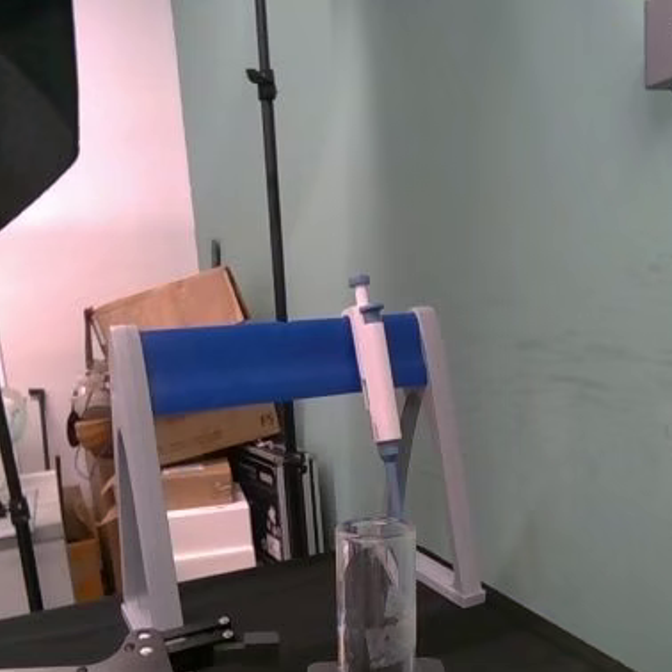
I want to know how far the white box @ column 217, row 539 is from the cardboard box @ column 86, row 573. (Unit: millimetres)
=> 542 mm
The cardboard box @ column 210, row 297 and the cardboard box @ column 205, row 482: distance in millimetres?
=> 466 mm
